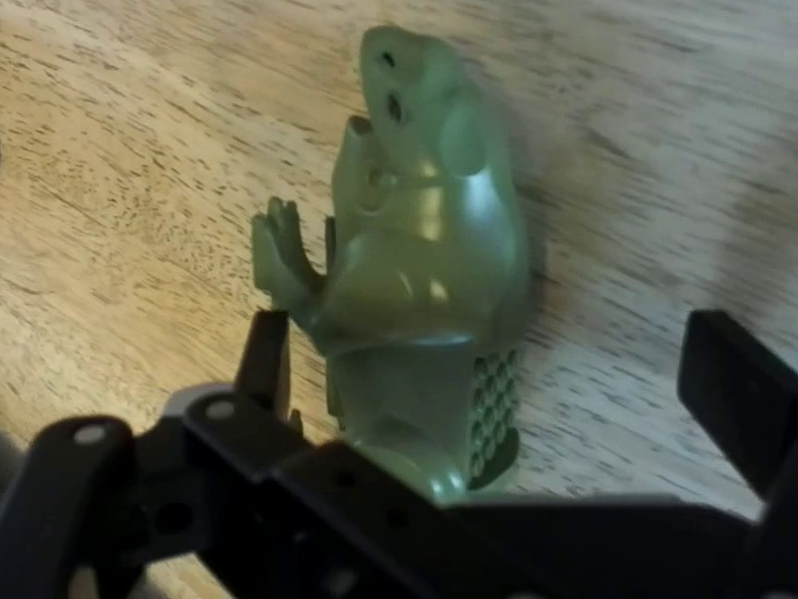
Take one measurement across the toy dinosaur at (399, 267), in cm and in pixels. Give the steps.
Physical size: about 5.9 cm
Endpoints: (272, 299), (531, 235)
Size in pixels = sqrt((531 - 272)^2 + (299 - 235)^2) = 267 px
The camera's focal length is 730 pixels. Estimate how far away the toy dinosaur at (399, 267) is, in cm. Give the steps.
Distance = focal length * physical size / size in pixels = 730 * 5.9 / 267 = 16.1 cm
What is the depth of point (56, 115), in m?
0.270
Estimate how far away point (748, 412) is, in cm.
13.3
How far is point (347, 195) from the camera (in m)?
0.160
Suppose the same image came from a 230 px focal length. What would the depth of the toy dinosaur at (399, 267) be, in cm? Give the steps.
Distance = focal length * physical size / size in pixels = 230 * 5.9 / 267 = 5.1 cm
